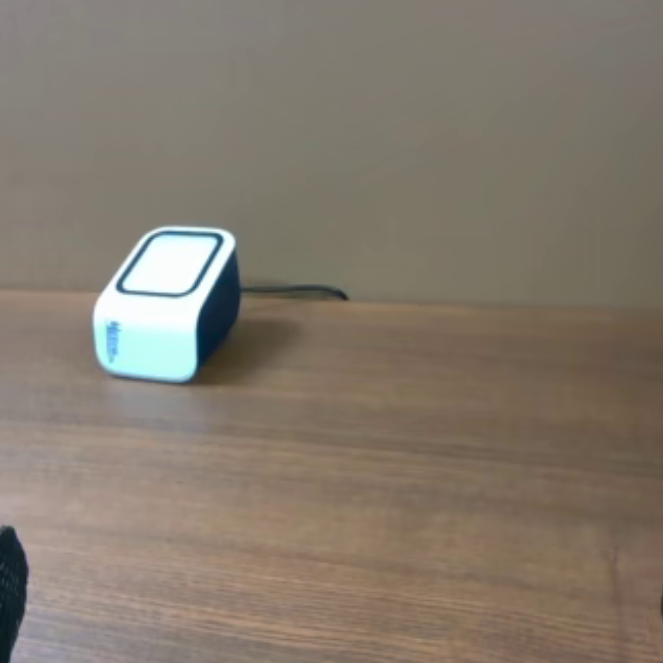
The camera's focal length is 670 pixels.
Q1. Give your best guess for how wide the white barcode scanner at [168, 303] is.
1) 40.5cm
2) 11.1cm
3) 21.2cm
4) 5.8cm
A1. 2

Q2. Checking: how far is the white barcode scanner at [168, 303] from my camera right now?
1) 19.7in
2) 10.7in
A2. 1

